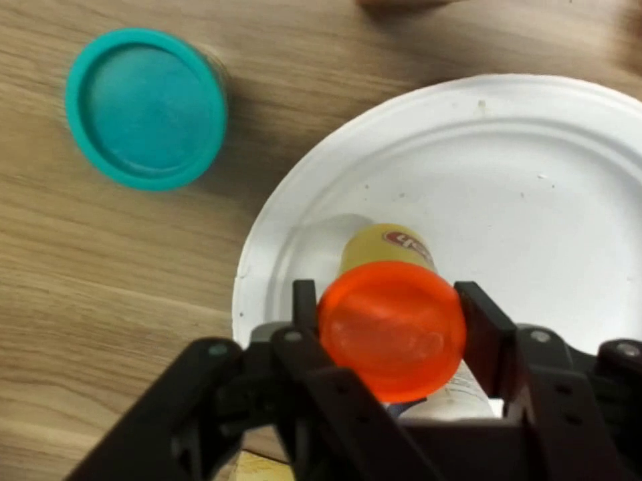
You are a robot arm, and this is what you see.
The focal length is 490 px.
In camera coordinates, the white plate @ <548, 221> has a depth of 22.3 cm.
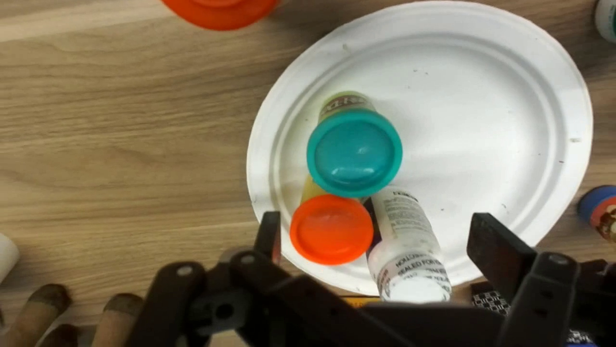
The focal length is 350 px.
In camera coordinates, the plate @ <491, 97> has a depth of 22.1 cm.
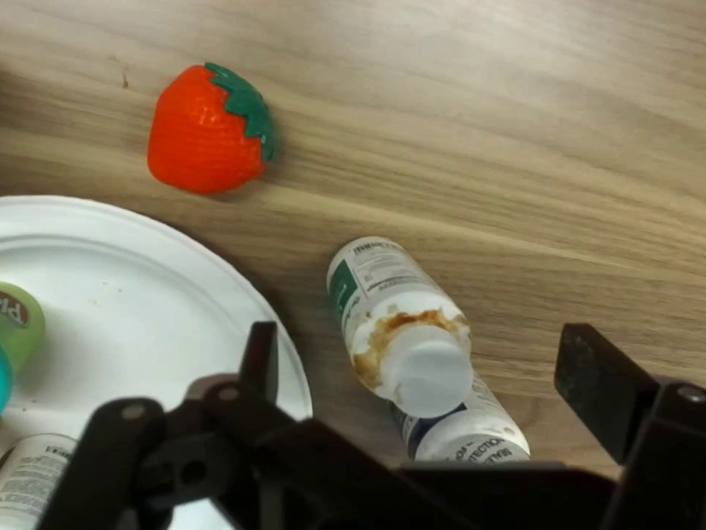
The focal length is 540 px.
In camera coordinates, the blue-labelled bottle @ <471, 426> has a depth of 21.0 cm.
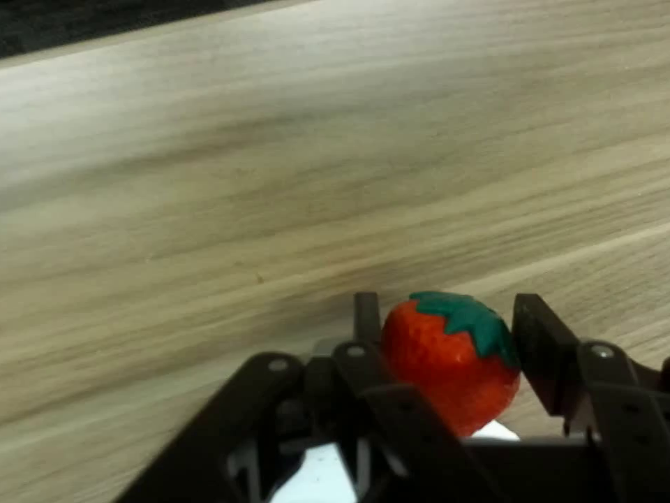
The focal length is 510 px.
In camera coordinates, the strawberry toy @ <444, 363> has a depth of 14.4 cm.
